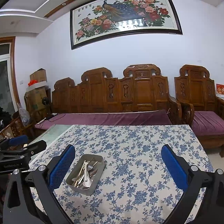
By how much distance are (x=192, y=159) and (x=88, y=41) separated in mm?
1933

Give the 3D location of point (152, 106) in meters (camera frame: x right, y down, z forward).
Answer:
(0.541, -0.084, 1.368)

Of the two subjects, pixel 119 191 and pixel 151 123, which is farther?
pixel 151 123

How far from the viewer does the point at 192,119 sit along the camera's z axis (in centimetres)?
74.2

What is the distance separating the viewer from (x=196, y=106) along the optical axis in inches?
45.24

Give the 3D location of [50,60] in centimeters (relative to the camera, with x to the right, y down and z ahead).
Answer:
(-130.7, -109.4, 178.5)

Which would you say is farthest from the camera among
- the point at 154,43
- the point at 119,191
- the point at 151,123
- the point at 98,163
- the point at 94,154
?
the point at 154,43

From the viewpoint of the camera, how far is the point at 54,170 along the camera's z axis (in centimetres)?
7.0

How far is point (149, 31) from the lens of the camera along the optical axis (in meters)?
1.116

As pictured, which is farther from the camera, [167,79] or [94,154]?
[167,79]

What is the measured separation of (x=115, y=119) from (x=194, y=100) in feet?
3.766

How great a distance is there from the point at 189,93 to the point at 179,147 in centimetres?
106.1

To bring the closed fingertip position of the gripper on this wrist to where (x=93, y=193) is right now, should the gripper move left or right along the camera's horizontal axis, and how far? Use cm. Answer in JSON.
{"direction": "left", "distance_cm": 9.2}

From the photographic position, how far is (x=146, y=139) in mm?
655

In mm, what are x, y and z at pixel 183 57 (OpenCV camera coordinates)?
(984, -786, 1104)

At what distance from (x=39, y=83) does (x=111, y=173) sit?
82.94 inches

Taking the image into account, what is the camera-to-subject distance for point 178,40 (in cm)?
103.1

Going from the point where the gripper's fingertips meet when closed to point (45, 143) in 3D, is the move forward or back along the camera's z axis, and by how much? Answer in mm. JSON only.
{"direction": "forward", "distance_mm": 33}

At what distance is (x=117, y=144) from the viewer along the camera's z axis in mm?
658

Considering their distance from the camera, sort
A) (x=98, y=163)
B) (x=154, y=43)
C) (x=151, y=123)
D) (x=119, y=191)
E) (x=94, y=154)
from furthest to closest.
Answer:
1. (x=154, y=43)
2. (x=151, y=123)
3. (x=94, y=154)
4. (x=98, y=163)
5. (x=119, y=191)

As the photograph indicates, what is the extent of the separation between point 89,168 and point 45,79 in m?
2.243

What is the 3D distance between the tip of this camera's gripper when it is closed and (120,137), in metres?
0.617

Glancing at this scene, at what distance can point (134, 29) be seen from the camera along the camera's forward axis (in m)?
1.172

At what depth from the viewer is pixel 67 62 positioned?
1.688 meters

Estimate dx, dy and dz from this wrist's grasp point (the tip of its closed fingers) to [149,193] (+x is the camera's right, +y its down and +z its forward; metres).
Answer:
(0.132, 0.276, 0.177)

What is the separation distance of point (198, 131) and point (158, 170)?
0.671 meters

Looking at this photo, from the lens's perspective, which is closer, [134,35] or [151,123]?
[151,123]
